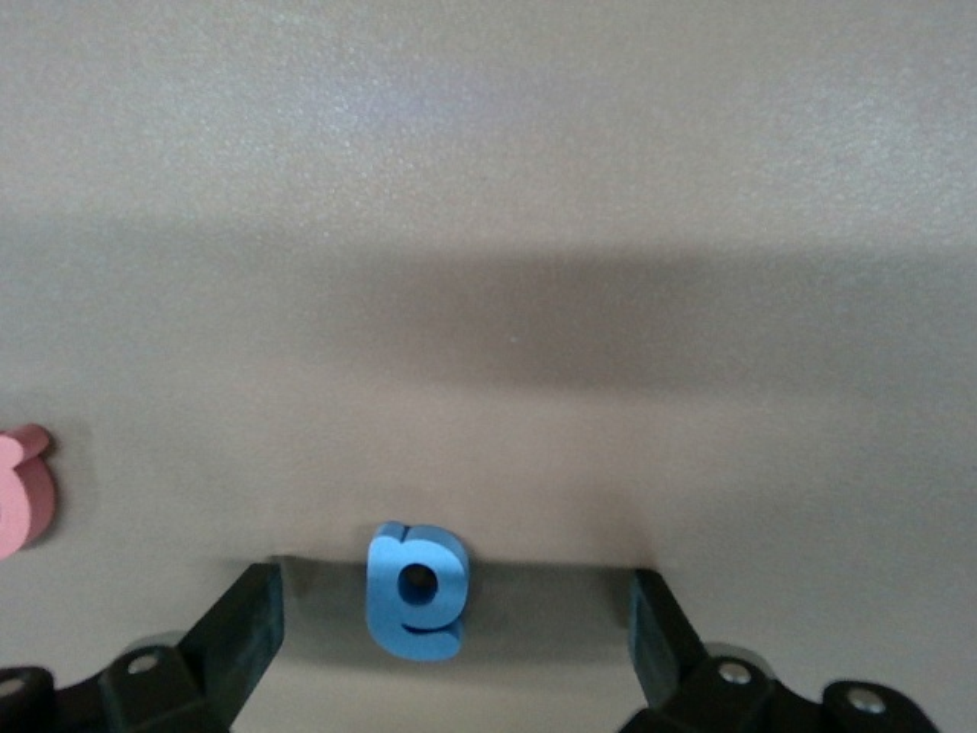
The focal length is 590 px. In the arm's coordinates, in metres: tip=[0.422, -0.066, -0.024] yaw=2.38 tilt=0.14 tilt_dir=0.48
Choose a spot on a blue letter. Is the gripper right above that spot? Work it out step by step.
Blue letter: at (412, 617)
Going straight down, the gripper lands at: (456, 596)
Error right in the picture: about -0.008 m
Error up in the picture: about 0.009 m, ignoring height (the point only appears below the landing spot because of the viewpoint)
Picture right, in the arm's axes = (cos(yaw), sin(yaw)) = (cos(2.38), sin(2.38)) = (-0.724, 0.690)
Picture up, in the arm's axes = (-sin(yaw), cos(yaw)) = (-0.690, -0.724)
Move = error right * picture right + error up * picture up = -0.008 * (-0.724, 0.690) + 0.009 * (-0.690, -0.724) = (0.000, -0.012) m
Target = tip + move = (0.422, -0.066) + (0.000, -0.012) = (0.422, -0.078) m
Distance to move = sqrt(0.000^2 + (-0.012)^2) = 0.012 m
Lined up (within 0.02 m)? 0.012 < 0.02, so yes
